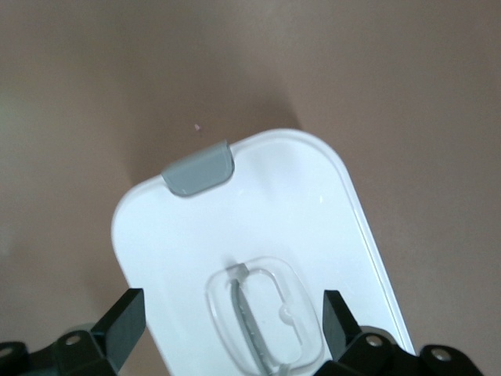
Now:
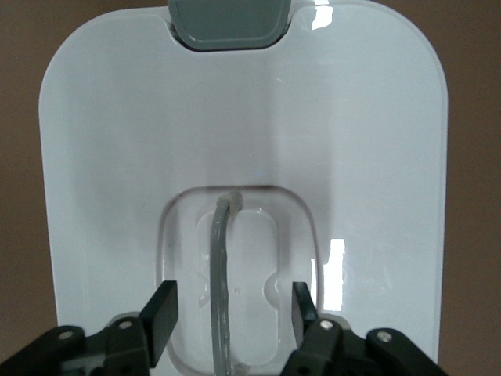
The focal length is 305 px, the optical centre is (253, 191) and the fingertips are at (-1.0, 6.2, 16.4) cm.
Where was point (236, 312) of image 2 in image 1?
[267, 334]
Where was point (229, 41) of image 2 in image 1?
[204, 185]
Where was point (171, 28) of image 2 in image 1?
[170, 187]
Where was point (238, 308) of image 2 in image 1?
[268, 332]
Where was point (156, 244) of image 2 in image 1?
[207, 309]
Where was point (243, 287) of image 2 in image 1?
[266, 319]
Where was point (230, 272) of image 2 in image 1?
[255, 313]
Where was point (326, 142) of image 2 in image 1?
[282, 223]
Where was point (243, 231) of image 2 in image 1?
[254, 287]
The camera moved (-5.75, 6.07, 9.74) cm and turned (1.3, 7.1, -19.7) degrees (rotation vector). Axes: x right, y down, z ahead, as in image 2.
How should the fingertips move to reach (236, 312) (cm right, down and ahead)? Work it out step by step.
In image 1: (267, 334)
Lens distortion: small
With the camera's turn undone = (267, 334) rotated by (-1.3, -7.1, 19.7) degrees = (178, 334)
Disparity in x = 178 - 236 = -58 px
Pixels from centre = 178 - 253 = -75 px
Depth = (focal length * move right - pixels from centre * move ahead) / disparity = (305 * (-5.75) - (-75) * 9.74) / (-58) = (-1753.75 - (-730.5)) / (-58) = -1023.25 / (-58) = 17.6 cm
Right of the camera = (x - centre x) * depth / focal length = (236 - 253) * 17.6 / 305 = -1.0 cm
Down from the camera = (y - centre y) * depth / focal length = (312 - 191) * 17.6 / 305 = 7.0 cm
From the fingertips = (right, down, depth) - fingertips = (-1.0, 7.0, 17.6) - (-1.0, 6.2, 16.4) = (0.0, 0.8, 1.2) cm
Is that point where the fingertips would close? maybe
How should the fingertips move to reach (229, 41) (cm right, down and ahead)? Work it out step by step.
In image 1: (204, 185)
Lens distortion: small
With the camera's turn undone = (204, 185) rotated by (-1.3, -7.1, 19.7) degrees = (169, 169)
Disparity in y = 169 - 41 = 128 px
Pixels from centre = 169 - 191 = -22 px
Depth = (focal length * move down - pixels from centre * move ahead) / disparity = (305 * 6.07 - (-22) * 9.74) / 128 = (1851.35 - (-214.28)) / 128 = 2065.63 / 128 = 16.1 cm
Right of the camera = (x - centre x) * depth / focal length = (229 - 253) * 16.1 / 305 = -1.3 cm
Down from the camera = (y - centre y) * depth / focal length = (41 - 191) * 16.1 / 305 = -7.9 cm
From the fingertips = (right, down, depth) - fingertips = (-1.3, -7.9, 16.1) - (-1.0, 6.2, 16.4) = (-0.3, -14.1, -0.3) cm
Is that point where the fingertips would close? no
